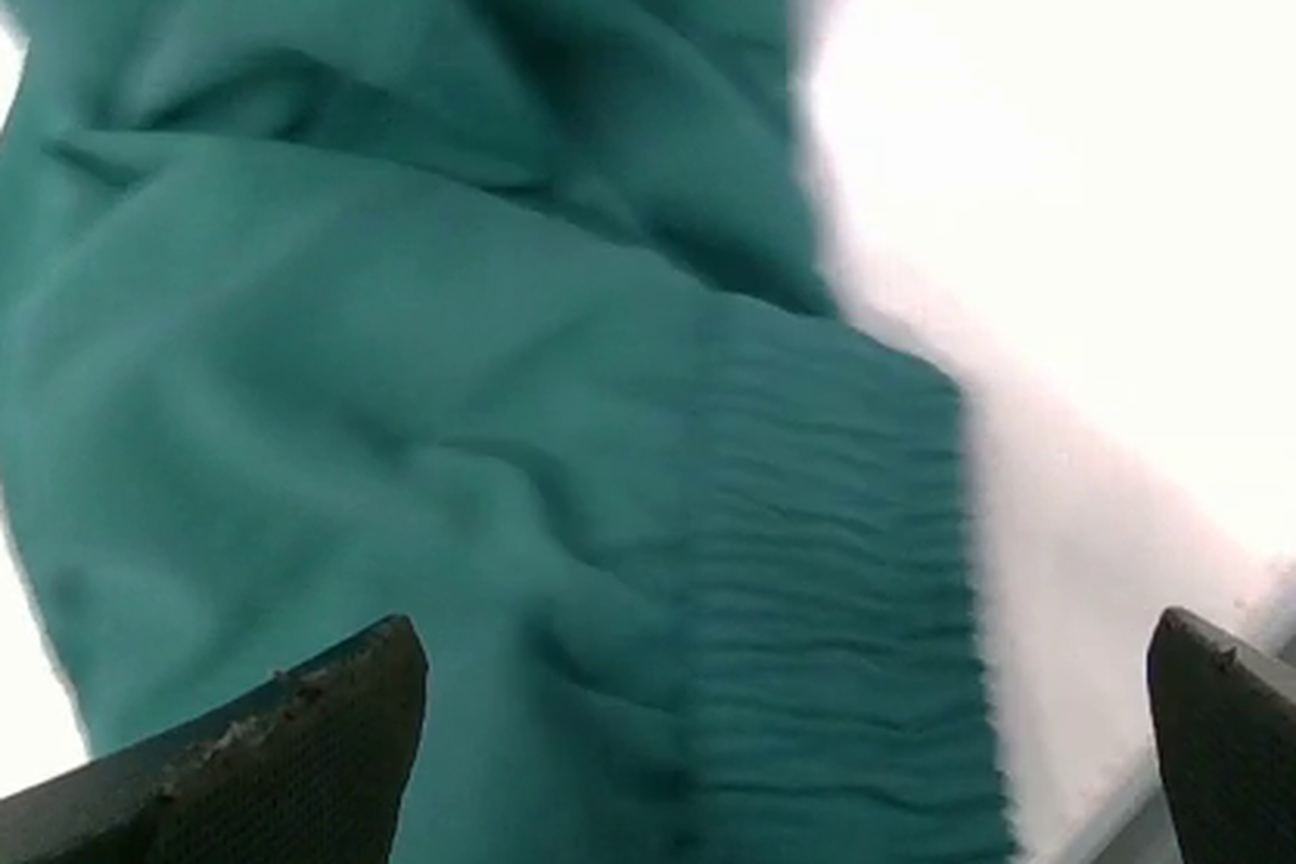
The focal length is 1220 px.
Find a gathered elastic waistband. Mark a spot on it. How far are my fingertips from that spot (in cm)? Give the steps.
Where the fingertips would meet: at (781, 639), depth ≈ 14.9 cm
Gathered elastic waistband: at (831, 675), depth ≈ 18.3 cm
Forward = object depth - fingertip depth = 18.3 - 14.9 = 3.4 cm
Right of the fingertips ≈ 0.7 cm
Down from the fingertips ≈ 0.9 cm
Straight-line distance = √(forward² + right² + down²) = √(3.4² + 0.7² + 0.9²) = 3.6 cm
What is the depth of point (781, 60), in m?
0.231
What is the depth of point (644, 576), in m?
0.183
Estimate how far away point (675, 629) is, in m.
0.181
